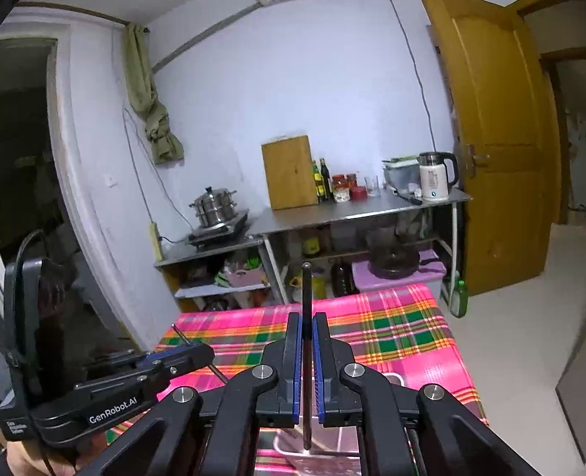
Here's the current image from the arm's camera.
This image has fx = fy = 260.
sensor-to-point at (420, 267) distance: 132cm
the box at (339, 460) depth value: 20cm
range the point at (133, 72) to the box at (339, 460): 204cm
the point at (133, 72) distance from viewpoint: 119cm
